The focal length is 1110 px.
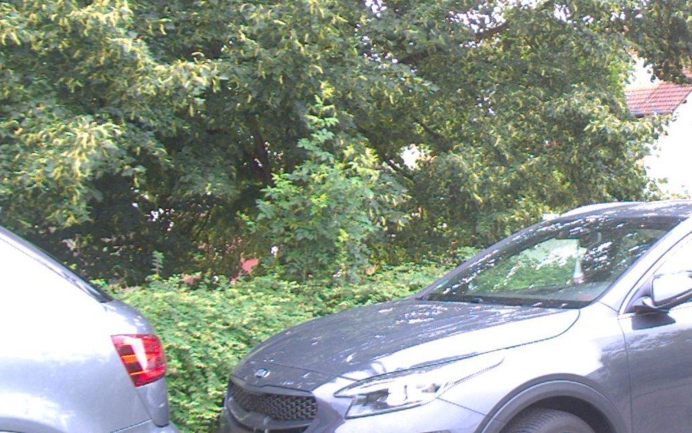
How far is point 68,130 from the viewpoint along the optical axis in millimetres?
6624

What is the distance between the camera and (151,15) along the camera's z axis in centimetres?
832

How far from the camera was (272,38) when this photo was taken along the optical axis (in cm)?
814

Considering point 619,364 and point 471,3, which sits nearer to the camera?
point 619,364

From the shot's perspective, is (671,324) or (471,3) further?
(471,3)

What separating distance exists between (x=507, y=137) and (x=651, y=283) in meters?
5.05

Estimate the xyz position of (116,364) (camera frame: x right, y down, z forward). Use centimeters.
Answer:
(-73, 45, 365)

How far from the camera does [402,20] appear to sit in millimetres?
9249

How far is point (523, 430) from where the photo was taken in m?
4.18

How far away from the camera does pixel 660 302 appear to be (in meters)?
4.42

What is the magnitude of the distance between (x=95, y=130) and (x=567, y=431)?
3.53 metres

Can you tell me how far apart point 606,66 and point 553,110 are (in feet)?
8.73

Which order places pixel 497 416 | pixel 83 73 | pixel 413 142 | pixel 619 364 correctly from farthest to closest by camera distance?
pixel 413 142
pixel 83 73
pixel 619 364
pixel 497 416

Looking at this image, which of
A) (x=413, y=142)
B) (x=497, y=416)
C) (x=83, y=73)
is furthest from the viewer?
(x=413, y=142)

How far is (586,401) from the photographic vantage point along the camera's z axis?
454cm

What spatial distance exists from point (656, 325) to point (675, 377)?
0.22 metres

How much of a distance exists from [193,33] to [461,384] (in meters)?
4.96

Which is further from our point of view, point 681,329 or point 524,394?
point 681,329

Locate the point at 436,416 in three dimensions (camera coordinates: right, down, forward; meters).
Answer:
(0.33, 0.70, 4.09)

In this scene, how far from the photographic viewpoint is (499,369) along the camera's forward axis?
4190 mm

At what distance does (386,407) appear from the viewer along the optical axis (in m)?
4.21

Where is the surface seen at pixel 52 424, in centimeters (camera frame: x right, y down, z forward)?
(-88, 60, 350)

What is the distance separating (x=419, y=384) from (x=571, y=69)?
6616 millimetres
